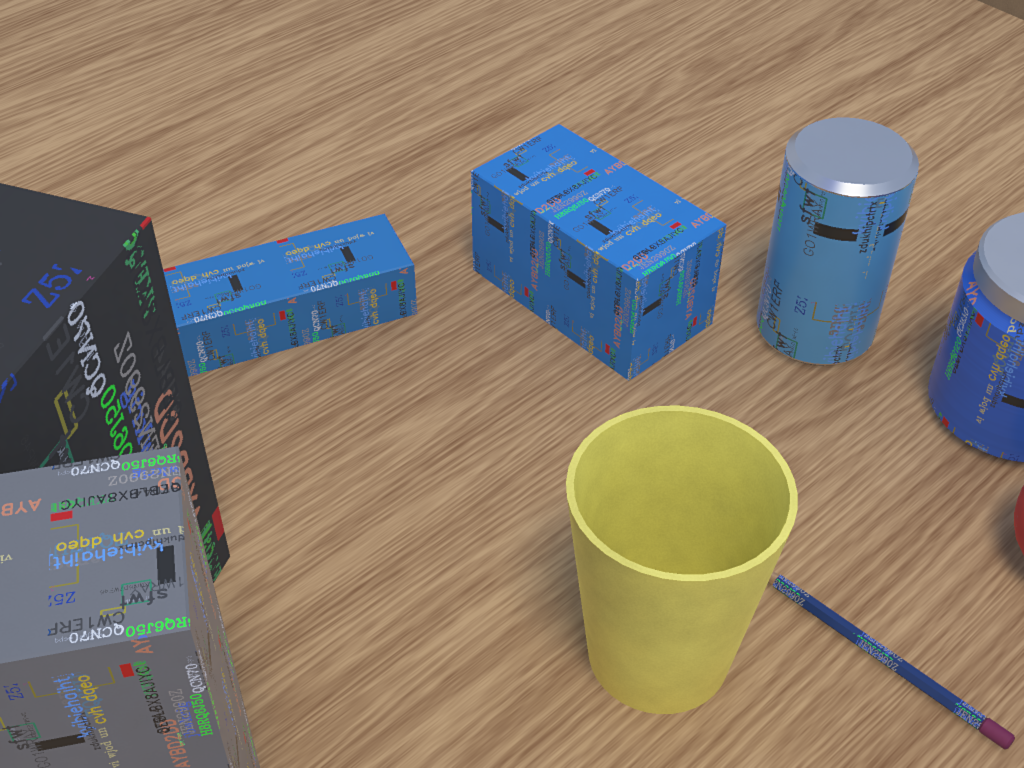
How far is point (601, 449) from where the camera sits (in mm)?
554

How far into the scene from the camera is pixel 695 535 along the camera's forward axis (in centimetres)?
59.7

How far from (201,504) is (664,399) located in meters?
0.255

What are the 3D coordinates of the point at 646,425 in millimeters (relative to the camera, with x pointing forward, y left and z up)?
(561, -56, -17)

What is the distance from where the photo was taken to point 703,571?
1.986 feet

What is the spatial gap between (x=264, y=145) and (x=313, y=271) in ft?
0.609

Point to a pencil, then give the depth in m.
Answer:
(894, 662), 0.597 m

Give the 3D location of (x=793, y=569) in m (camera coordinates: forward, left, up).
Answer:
(0.641, -0.134, -0.088)

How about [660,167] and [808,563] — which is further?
[660,167]

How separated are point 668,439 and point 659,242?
6.52 inches

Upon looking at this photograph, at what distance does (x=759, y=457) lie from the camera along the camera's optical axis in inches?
21.61

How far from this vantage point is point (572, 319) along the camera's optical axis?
2.435 ft

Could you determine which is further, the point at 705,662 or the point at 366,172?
the point at 366,172

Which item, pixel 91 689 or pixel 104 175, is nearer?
pixel 91 689

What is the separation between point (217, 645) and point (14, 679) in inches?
3.46

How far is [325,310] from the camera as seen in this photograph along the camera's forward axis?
0.739 meters

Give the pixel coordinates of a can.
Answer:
(834, 239)

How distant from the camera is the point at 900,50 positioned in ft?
3.192

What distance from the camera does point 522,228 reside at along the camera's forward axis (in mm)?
735
